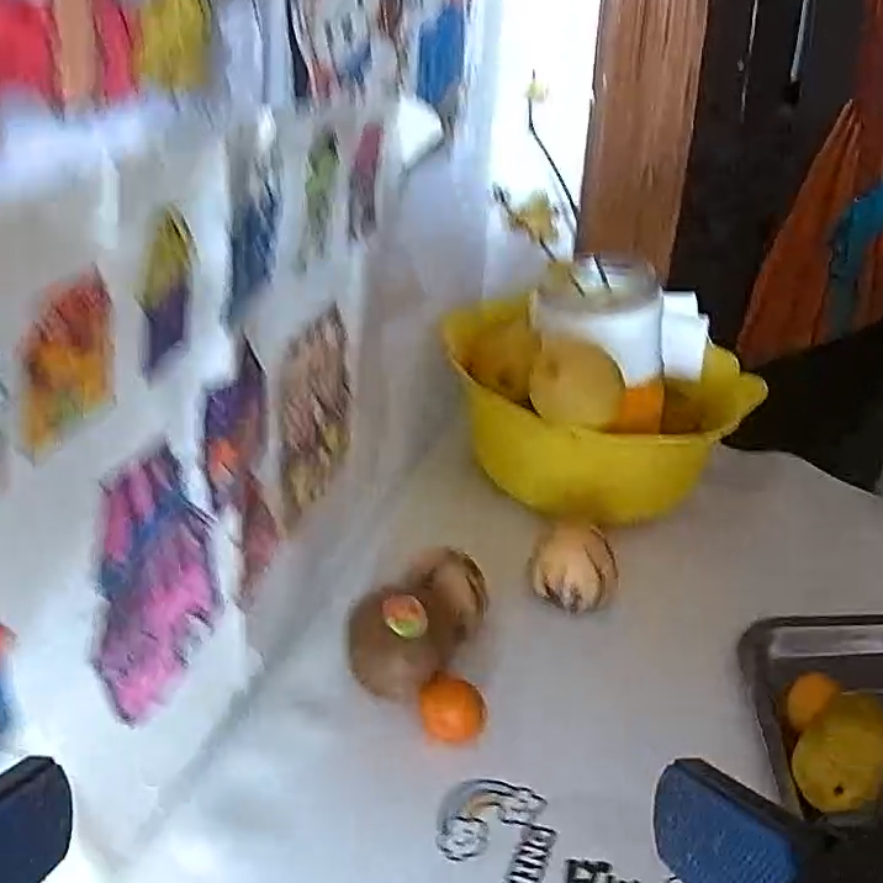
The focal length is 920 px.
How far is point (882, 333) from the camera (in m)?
1.251
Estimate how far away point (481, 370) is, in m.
0.607
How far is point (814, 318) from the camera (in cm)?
106.7
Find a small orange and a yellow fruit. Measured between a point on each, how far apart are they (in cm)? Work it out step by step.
Small orange: pixel (453, 704), depth ~ 45.0 cm
Yellow fruit: pixel (576, 381), depth ~ 51.3 cm
Offset across the image ~ 19.1 cm
Depth offset = 51.3 - 45.0 = 6.3 cm
Straight-line distance = sqrt(offset across the image**2 + depth offset**2) = sqrt(19.1**2 + 6.3**2) = 20.1 cm
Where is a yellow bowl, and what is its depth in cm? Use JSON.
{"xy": [597, 476], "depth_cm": 55.7}
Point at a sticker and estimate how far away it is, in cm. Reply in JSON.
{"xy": [158, 582], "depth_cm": 35.4}
